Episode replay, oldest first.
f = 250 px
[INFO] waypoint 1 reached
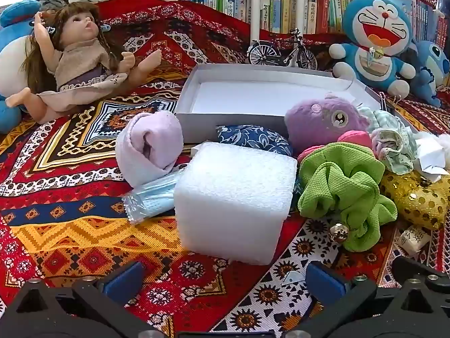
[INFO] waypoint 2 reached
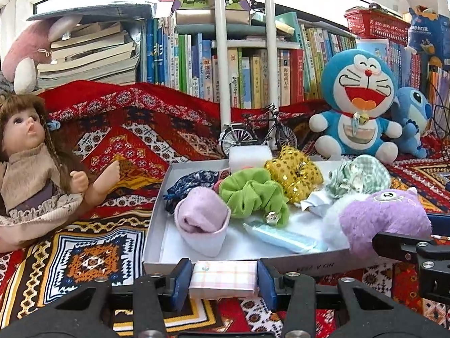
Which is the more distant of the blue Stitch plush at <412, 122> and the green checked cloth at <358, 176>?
Of the pair the blue Stitch plush at <412, 122> and the green checked cloth at <358, 176>, the one farther out is the blue Stitch plush.
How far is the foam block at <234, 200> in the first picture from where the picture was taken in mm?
In camera coordinates, the foam block at <234, 200> in the first picture has a depth of 125 mm.
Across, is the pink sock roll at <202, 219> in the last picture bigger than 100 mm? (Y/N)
N
